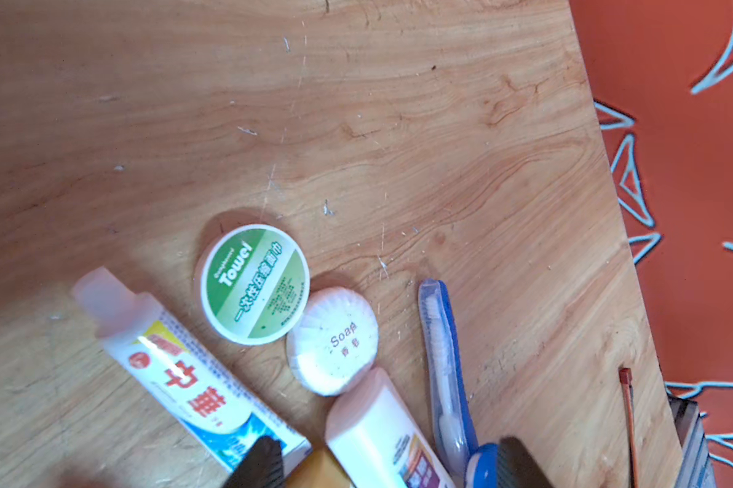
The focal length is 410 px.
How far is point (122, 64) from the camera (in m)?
0.151
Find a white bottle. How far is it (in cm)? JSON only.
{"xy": [399, 480], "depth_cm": 18.4}
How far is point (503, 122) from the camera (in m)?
0.308
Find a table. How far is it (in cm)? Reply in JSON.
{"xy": [119, 59], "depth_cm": 15.1}
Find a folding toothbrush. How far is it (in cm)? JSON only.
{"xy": [444, 372], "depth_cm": 23.0}
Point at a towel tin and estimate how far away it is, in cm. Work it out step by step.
Position in the image: (256, 284)
Opposite edges: (236, 229), (273, 341)
Span in the image = √((273 - 236)² + (341 - 229)²) = 118 px
Physical span ≈ 4.5 cm
Distance = focal length · physical span / span in the image = 410 · 4.5 / 118 = 15.6 cm
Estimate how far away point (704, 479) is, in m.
0.517
